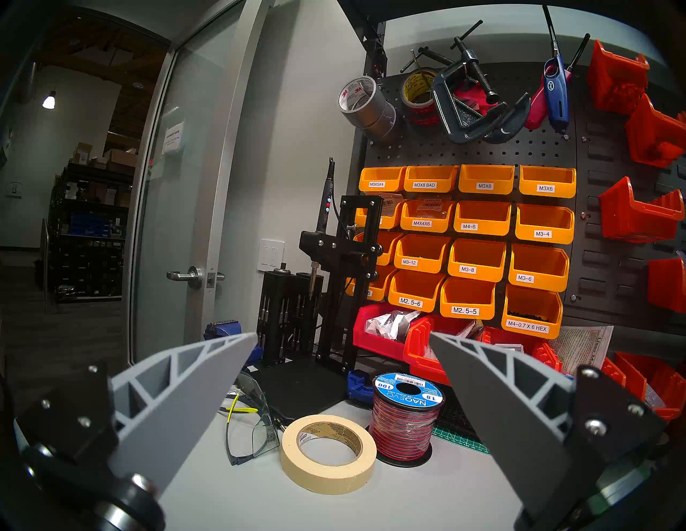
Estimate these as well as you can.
Prompt: How far are the spot at 142,112 and the spot at 394,130 from each other, in inches?
Response: 207.2

Prompt: Nearer to camera: the spot at 202,160, or the spot at 478,216?
Response: spot at 478,216

Prompt: How far off is the spot at 143,148 from whoever took this picture, in inches?
Response: 54.3

Prompt: The spot at 296,435 is how far from the camera, in inches?
Response: 11.8

Prompt: Work out how far the spot at 142,112 is from the camera's viewpoint. Answer in inches.
Response: 145.9

Prompt: depth of the spot at 394,130
Answer in inches.
Response: 21.9

